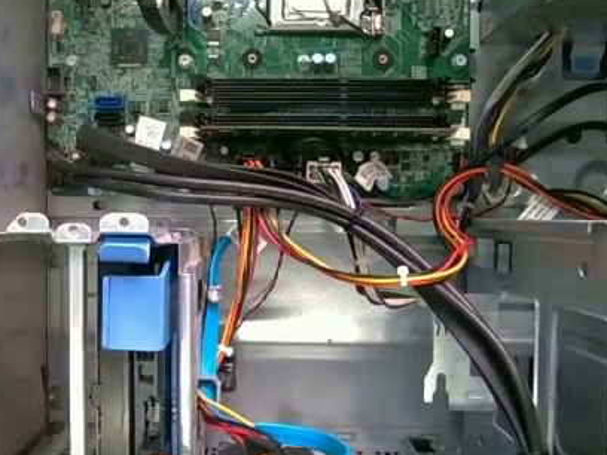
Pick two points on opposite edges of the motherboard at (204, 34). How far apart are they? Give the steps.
Real size: about 24.1 cm
Edge pixels: (49, 33), (470, 37)
Size in the image = sqrt((470 - 49)^2 + (37 - 33)^2) = 421 px
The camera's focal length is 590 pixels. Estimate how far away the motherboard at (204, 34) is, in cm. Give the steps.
Distance from the camera = focal length * real size / size in the image = 590 * 24.1 / 421 = 33.8 cm
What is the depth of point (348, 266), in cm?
35.8
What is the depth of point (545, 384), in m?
0.246
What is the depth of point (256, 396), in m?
0.361
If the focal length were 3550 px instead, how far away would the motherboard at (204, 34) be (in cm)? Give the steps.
Distance from the camera = focal length * real size / size in the image = 3550 * 24.1 / 421 = 203.2 cm
